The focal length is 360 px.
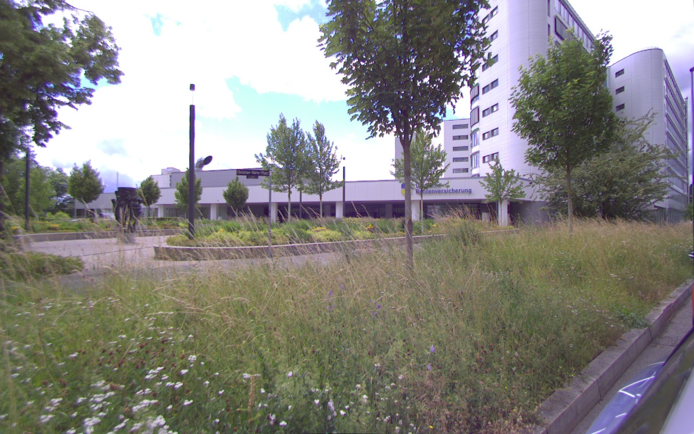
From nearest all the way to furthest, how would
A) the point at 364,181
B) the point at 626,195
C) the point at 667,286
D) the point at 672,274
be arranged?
1. the point at 667,286
2. the point at 672,274
3. the point at 626,195
4. the point at 364,181

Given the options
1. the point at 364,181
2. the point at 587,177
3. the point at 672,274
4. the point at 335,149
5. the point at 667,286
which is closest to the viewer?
the point at 667,286

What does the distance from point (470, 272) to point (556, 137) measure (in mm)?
6620

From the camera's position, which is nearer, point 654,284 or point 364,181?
point 654,284

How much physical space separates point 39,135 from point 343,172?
21905 millimetres

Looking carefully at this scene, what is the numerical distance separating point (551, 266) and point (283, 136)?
15.5 m

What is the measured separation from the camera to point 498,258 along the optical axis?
7.41m

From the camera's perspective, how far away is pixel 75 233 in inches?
972

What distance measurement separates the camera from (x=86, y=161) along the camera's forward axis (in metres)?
31.3

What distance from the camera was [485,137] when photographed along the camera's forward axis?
52.3 m

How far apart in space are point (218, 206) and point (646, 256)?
52556 millimetres

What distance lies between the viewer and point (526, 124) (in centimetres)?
1210

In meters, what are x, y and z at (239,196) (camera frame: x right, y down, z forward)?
(-12.13, -1.79, 42.24)

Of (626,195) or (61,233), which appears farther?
(61,233)

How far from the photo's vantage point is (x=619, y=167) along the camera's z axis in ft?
56.2

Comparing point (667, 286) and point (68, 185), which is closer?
point (667, 286)

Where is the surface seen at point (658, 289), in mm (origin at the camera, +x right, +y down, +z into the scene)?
(5501, 1286, 6241)

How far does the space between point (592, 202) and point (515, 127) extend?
28.2ft

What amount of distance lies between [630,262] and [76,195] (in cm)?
3672

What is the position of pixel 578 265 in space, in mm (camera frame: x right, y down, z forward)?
(4587, 980, 6969)

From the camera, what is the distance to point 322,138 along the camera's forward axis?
76.2ft

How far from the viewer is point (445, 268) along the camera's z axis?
6.50 m

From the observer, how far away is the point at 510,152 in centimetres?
4681
